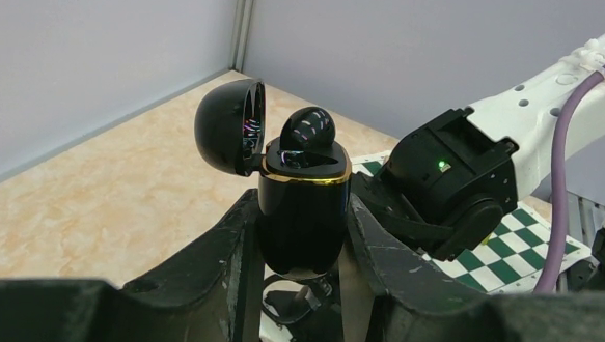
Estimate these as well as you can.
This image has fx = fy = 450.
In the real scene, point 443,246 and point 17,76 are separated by 56.5 centimeters, point to point.
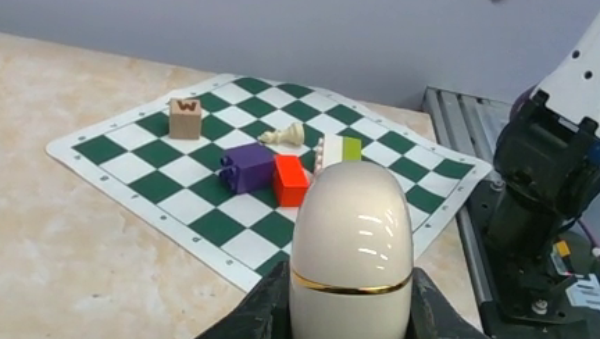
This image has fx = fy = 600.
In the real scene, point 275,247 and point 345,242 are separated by 41.9 centimeters, point to point.
